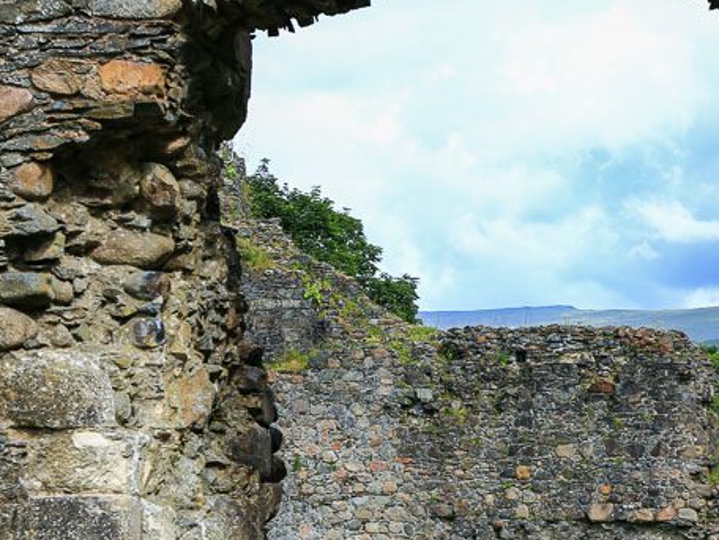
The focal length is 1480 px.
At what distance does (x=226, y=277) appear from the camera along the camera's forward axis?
354 inches

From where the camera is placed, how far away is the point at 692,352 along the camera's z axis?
20.8m

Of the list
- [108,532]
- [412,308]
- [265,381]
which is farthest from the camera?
[412,308]

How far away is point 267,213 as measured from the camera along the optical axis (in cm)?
3902

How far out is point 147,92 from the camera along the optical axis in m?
8.06

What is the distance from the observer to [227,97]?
29.0 feet

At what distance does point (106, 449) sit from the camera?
7889mm

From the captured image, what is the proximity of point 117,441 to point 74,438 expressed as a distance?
0.22 meters

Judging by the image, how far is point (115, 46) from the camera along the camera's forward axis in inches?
320

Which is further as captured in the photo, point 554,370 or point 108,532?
point 554,370

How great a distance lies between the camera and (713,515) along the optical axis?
2020 centimetres

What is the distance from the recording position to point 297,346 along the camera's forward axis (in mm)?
22770

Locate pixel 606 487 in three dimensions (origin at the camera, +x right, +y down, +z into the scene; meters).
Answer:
(3.46, 3.04, 20.55)

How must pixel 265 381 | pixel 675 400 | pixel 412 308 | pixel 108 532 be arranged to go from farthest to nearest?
pixel 412 308 → pixel 675 400 → pixel 265 381 → pixel 108 532

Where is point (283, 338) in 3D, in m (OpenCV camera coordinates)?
(-1.17, 1.06, 22.88)

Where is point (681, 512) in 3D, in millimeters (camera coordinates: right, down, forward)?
(4441, 3333, 20117)

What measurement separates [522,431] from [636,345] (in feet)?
6.78

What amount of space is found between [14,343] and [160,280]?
846 millimetres

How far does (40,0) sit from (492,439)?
14.3 meters

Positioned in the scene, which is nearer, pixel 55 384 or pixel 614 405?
pixel 55 384

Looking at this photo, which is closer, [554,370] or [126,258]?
[126,258]

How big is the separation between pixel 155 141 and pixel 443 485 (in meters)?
14.2

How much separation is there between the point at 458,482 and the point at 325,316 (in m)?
3.28
